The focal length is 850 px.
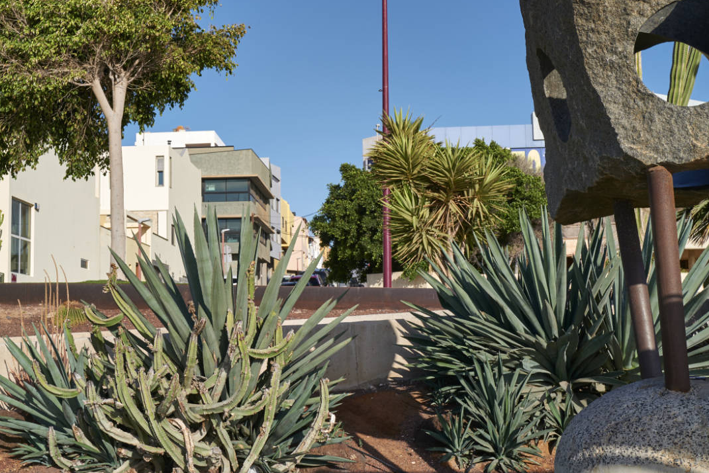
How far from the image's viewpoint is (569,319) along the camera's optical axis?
25.6 ft

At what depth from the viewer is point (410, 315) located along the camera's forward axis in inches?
431

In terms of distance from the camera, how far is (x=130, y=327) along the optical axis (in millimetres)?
11399

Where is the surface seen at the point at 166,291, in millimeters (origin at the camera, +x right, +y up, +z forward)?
(-1504, -440, 6653)

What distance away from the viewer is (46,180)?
1082 inches

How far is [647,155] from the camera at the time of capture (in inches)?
183

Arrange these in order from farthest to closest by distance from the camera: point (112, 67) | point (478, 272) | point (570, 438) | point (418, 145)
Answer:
point (112, 67)
point (418, 145)
point (478, 272)
point (570, 438)

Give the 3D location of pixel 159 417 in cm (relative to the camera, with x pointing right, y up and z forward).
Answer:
(-146, -136, 622)

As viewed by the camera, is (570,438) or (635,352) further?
(635,352)

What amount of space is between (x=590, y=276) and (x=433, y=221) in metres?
5.91

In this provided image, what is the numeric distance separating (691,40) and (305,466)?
4.31m

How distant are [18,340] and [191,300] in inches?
173

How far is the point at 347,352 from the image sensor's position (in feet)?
32.0

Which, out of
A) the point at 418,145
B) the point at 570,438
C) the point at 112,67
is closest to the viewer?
the point at 570,438

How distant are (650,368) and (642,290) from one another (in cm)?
48

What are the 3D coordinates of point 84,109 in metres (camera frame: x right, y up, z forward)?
(-5.98, 2.82, 18.33)

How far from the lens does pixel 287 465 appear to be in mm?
6560

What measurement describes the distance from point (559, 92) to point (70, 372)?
175 inches

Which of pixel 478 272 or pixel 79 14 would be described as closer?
pixel 478 272

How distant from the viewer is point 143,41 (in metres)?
16.6

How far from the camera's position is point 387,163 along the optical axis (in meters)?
14.1

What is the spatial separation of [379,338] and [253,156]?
52819mm
